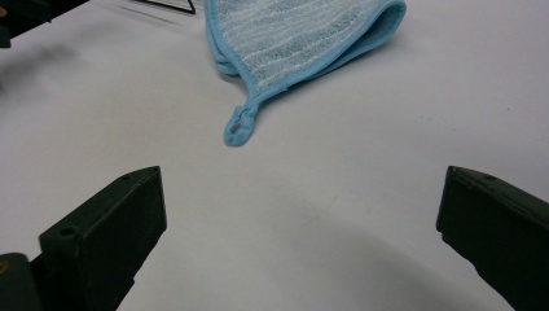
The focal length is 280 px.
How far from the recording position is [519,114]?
165 millimetres

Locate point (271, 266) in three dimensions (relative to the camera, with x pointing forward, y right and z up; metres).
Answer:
(0.142, -0.001, -0.056)

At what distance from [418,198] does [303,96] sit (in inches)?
4.41

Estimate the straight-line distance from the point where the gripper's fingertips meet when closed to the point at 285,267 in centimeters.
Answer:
5.5

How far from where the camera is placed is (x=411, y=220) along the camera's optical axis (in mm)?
141

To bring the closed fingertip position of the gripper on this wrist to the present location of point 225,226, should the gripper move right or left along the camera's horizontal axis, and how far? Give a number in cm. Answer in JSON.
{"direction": "left", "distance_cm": 3.6}

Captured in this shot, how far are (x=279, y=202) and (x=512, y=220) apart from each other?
112 mm

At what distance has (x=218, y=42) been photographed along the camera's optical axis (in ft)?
0.83

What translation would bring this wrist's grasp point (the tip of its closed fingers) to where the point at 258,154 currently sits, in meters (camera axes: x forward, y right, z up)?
(0.079, -0.019, 0.009)

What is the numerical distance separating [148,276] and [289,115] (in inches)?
5.37

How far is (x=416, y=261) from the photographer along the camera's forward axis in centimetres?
12.9

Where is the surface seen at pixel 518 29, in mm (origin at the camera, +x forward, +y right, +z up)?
(212, 186, 96)

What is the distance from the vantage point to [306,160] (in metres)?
0.18

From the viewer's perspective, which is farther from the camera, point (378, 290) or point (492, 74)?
point (492, 74)

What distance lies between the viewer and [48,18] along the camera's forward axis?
14.50 inches

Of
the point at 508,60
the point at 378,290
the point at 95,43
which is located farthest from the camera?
the point at 95,43

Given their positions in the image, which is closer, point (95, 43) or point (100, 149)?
point (100, 149)

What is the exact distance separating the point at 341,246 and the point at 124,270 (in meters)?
0.10

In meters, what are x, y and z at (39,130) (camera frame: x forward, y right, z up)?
(0.273, -0.230, 0.026)

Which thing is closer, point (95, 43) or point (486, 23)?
point (486, 23)

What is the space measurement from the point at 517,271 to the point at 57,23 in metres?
0.64

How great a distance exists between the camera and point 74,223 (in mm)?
61

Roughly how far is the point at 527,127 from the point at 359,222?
0.11 m

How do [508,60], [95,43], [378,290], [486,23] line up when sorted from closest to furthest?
[378,290]
[508,60]
[486,23]
[95,43]

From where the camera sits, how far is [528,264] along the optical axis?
63mm

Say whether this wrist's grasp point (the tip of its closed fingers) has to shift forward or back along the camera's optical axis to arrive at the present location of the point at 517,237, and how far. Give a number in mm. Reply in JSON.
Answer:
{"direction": "back", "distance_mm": 47}

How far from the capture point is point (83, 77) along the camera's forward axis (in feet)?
1.07
